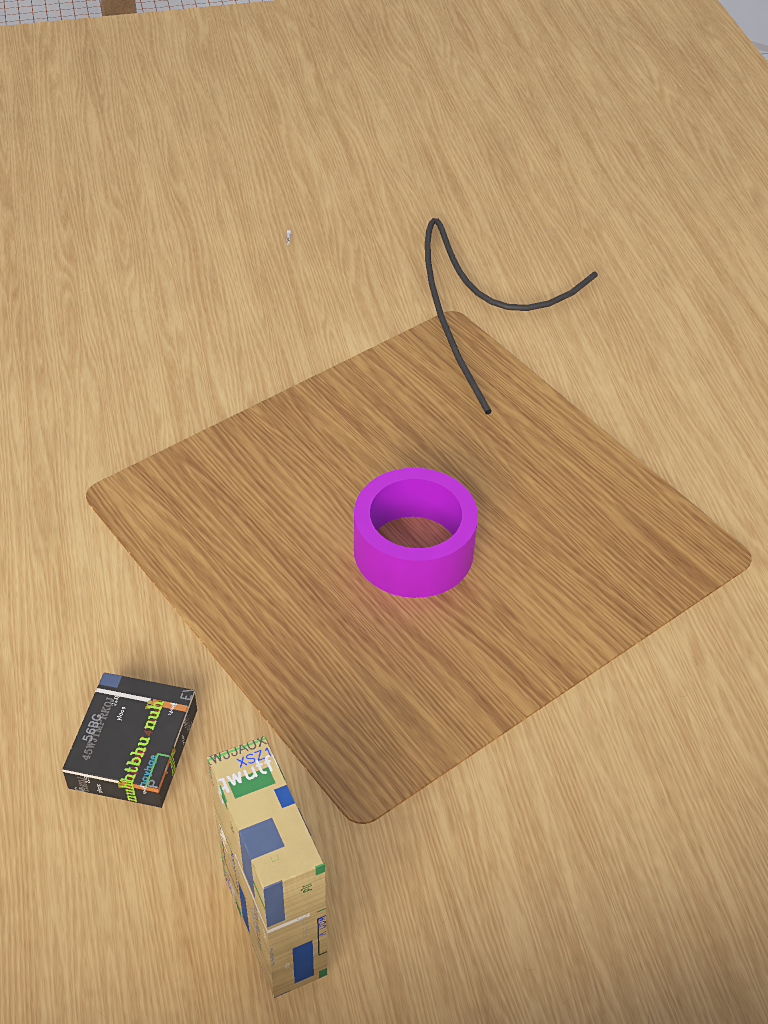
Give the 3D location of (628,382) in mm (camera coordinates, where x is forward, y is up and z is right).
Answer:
(1281, 124, 235)

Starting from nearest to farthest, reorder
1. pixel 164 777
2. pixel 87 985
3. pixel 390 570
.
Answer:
pixel 87 985, pixel 164 777, pixel 390 570

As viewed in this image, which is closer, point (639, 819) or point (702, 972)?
point (702, 972)

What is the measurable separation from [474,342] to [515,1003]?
65.3 centimetres

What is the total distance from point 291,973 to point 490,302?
722mm

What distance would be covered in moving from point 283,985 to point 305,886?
12.8cm

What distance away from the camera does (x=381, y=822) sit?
964 millimetres

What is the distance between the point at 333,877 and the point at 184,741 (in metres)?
0.156

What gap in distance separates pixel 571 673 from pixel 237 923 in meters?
0.324

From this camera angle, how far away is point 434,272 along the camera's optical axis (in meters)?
1.385

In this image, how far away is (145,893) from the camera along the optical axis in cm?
92.4

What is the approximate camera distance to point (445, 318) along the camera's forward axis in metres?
1.326

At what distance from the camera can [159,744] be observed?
970 mm

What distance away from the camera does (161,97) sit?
1.594m

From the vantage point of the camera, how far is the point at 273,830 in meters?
0.782

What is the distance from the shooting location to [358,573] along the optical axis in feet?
3.653

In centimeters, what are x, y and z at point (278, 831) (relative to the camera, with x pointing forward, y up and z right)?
(78.2, -18.7, -6.2)

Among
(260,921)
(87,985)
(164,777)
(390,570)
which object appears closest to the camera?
(260,921)

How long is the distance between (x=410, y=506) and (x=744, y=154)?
2.270 ft

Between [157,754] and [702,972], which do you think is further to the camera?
[157,754]

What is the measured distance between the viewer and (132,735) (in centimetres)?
97.4

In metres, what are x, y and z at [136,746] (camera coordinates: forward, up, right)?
(0.968, -0.170, -0.180)

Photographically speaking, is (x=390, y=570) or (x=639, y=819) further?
(x=390, y=570)
